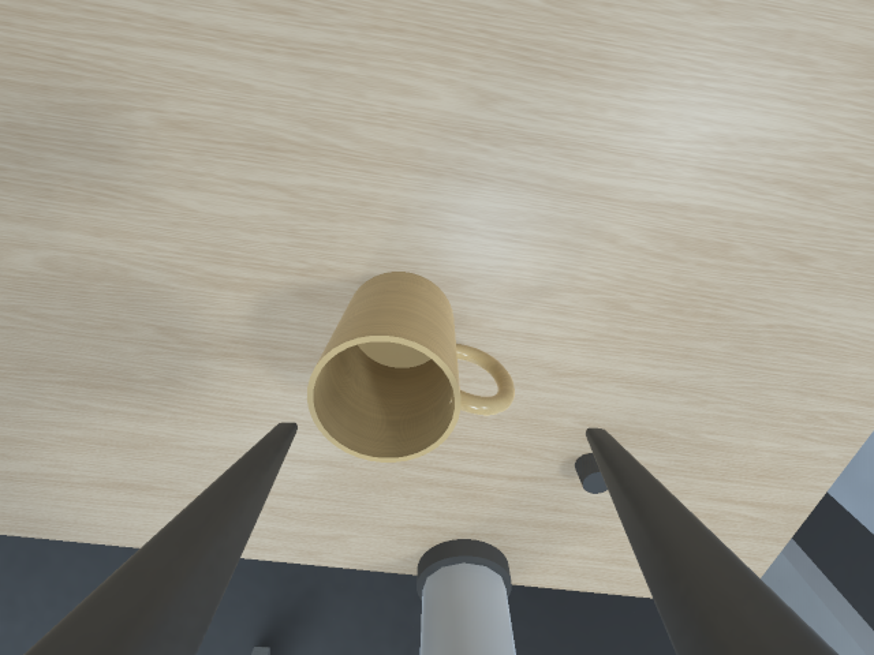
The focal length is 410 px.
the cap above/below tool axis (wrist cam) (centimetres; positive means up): -14
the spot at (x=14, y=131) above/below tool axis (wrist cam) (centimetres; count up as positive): 10
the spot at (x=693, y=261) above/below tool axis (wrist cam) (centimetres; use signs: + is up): 3
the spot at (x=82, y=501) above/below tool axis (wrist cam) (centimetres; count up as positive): -19
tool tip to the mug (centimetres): 13
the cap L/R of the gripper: right
